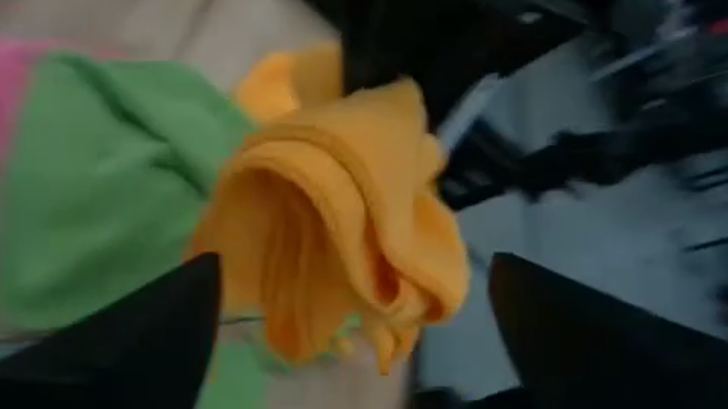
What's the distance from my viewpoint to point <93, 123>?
approximately 11.9 in
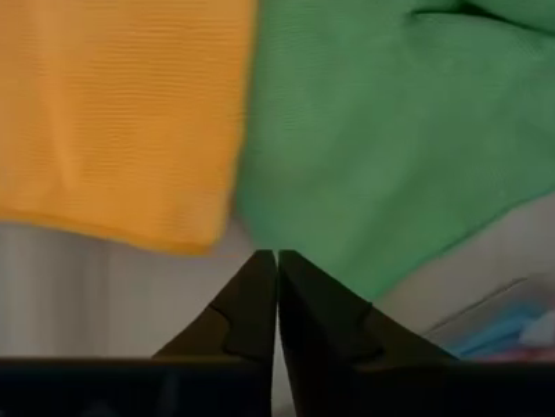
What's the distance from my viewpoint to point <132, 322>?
approximately 8.2 in
